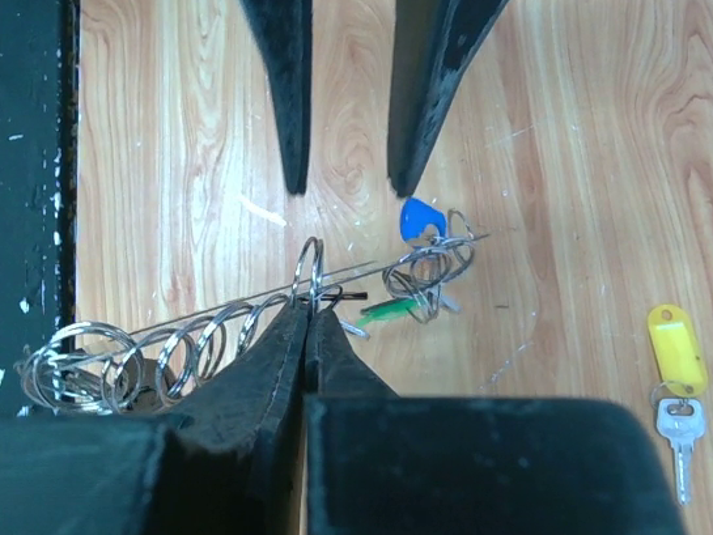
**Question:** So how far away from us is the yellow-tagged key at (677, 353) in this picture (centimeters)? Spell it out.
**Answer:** Thirty centimetres.

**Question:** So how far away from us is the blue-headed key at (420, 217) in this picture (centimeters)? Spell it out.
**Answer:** Thirty-two centimetres.

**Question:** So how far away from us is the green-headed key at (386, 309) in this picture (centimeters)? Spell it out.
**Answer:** Thirty-one centimetres.

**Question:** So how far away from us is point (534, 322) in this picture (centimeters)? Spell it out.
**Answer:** Thirty-one centimetres.

